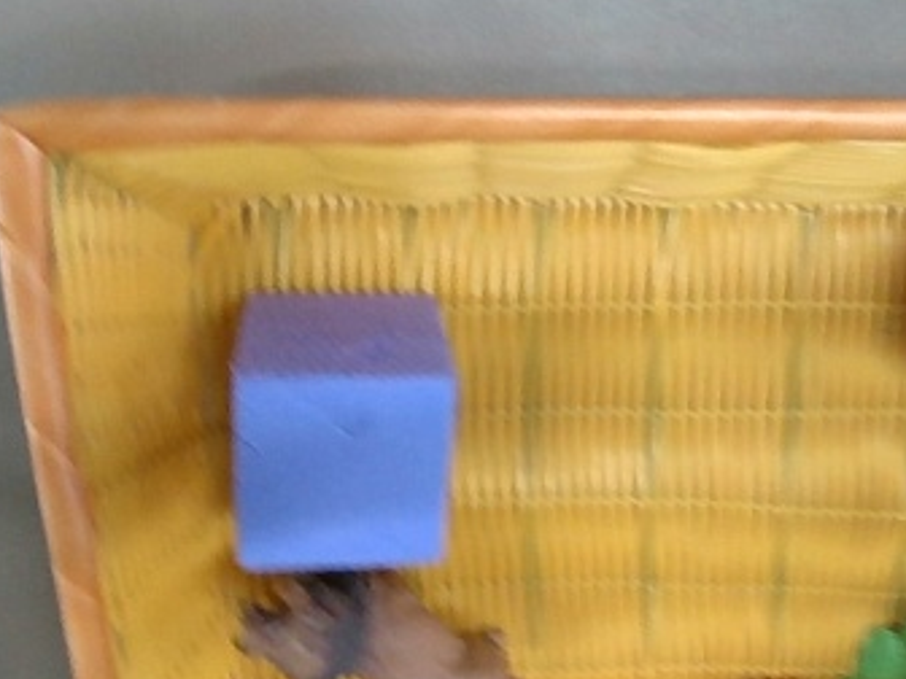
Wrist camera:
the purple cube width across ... 0.06 meters
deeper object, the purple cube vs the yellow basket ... The yellow basket
